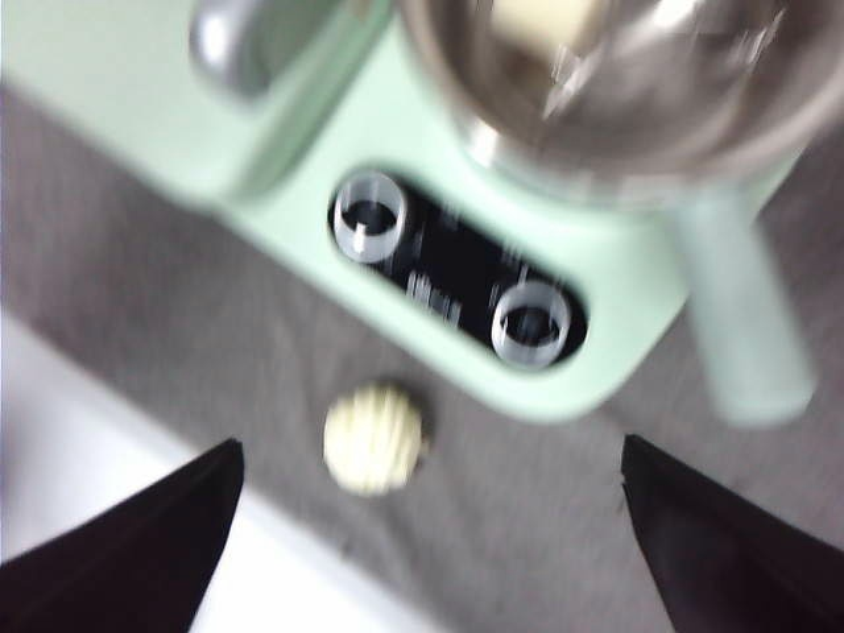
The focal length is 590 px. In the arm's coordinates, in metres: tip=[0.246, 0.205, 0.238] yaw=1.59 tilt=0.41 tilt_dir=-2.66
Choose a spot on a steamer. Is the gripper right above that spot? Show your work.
Steamer: at (620, 92)
Spot straight below the gripper: (497, 376)
Gap right in the picture ≈ 0.047 m
Gap up in the picture ≈ 0.111 m
Picture right, in the arm's axes = (cos(yaw), sin(yaw)) = (cos(1.59), sin(1.59)) = (-0.019, 1.000)
Picture up, in the arm's axes = (-sin(yaw), cos(yaw)) = (-1.000, -0.019)
Move = gap right × picture right + gap up × picture up = 0.047 × (-0.019, 1.000) + 0.111 × (-1.000, -0.019) = (-0.112, 0.045) m
Goal = tip + move = (0.246, 0.205) + (-0.112, 0.045) = (0.134, 0.250) m
Distance to move = √((-0.112)² + 0.045²) = 0.121 m
Lined up (within 0.02 m)? 0.121 ≥ 0.02, so no
